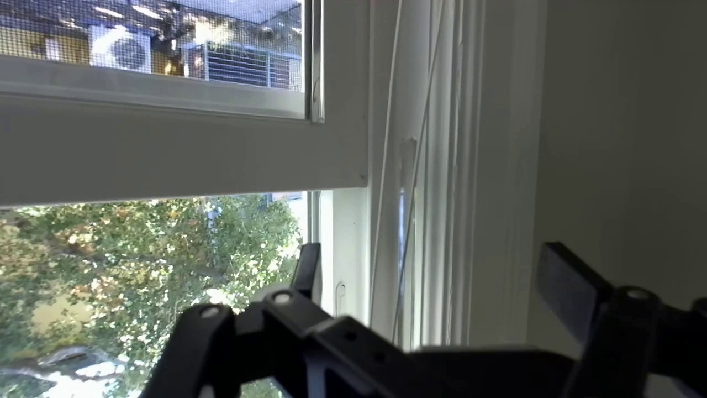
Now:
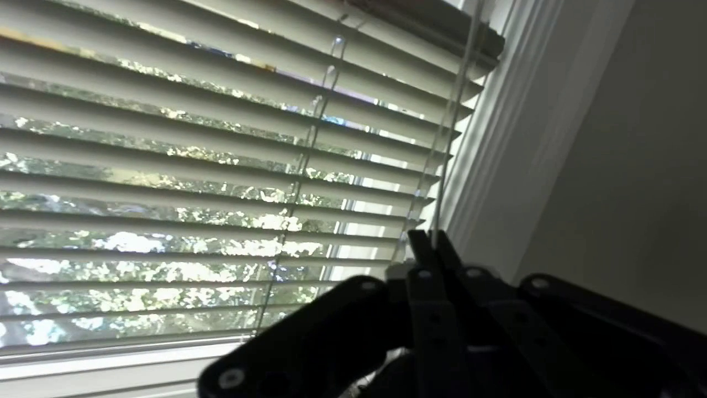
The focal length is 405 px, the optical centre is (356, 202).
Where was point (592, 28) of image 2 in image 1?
[509, 215]
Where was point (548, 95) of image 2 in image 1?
[491, 298]
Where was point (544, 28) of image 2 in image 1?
[466, 245]
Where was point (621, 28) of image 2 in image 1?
[534, 197]
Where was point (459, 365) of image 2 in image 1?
on the gripper
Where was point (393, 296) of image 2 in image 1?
on the gripper
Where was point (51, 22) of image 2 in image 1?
out of view
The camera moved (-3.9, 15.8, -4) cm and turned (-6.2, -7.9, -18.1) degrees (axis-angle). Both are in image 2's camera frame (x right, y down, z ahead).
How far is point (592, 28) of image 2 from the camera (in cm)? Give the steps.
Same point in image 1: (509, 215)
Lens distortion: small
Corrected for the turn = (509, 215) rotated by (6.2, 7.9, 18.1) degrees = (569, 230)
Disparity in y = 230 - 28 = 202 px
Pixels from centre = 230 - 202 = 28 px
Depth = (focal length * move down - pixels from centre * move ahead) / disparity = (405 * 15.8 - 28 * (-4)) / 202 = (6399 - (-112)) / 202 = 6511 / 202 = 32.2 cm
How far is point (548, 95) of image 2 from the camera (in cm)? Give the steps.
Same point in image 1: (491, 298)
Lens distortion: small
Corrected for the turn = (491, 298) rotated by (6.2, 7.9, 18.1) degrees = (520, 304)
Disparity in y = 304 - 95 = 209 px
Pixels from centre = 304 - 202 = 102 px
Depth = (focal length * move down - pixels from centre * move ahead) / disparity = (405 * 15.8 - 102 * (-4)) / 209 = (6399 - (-408)) / 209 = 6807 / 209 = 32.6 cm
